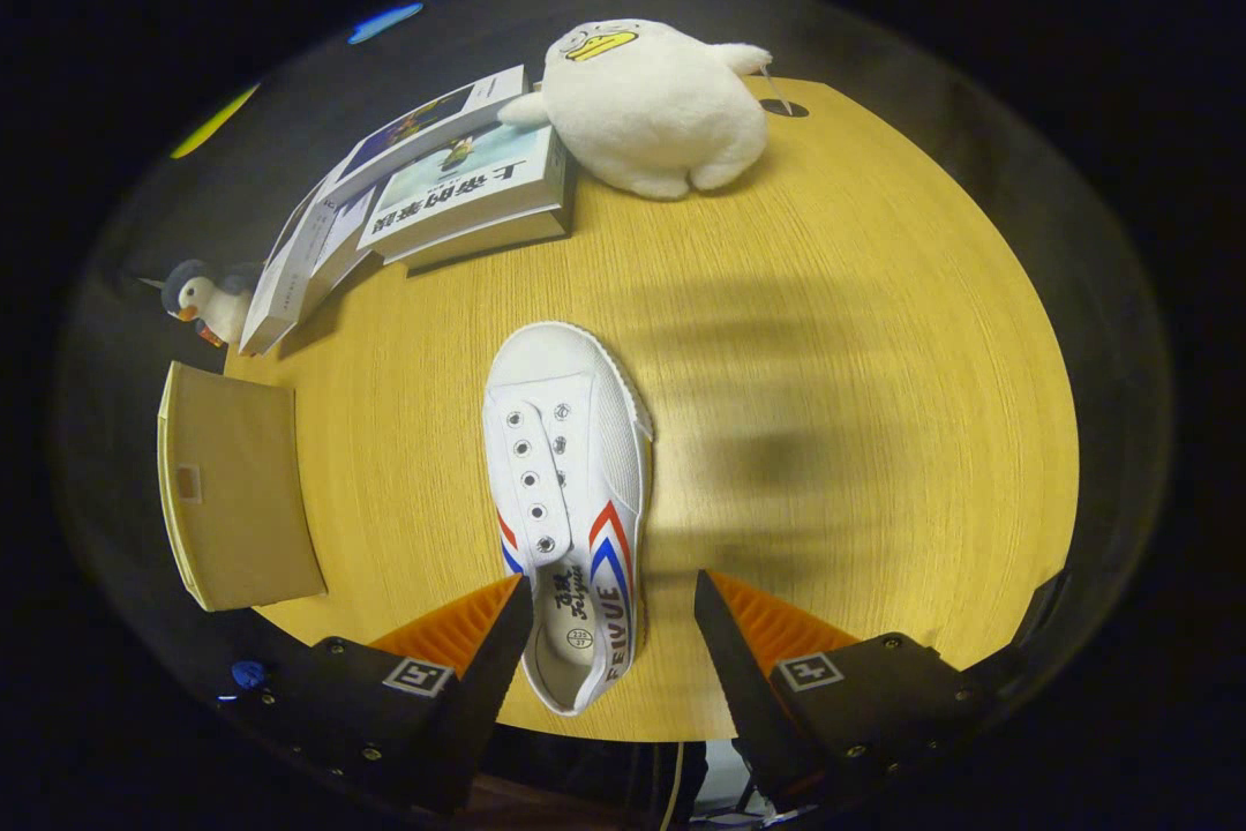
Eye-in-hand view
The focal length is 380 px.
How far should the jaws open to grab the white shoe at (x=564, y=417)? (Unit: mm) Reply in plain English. Around 74 millimeters, I'd say.
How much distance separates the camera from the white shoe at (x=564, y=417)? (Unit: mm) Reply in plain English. 186 millimeters or so.
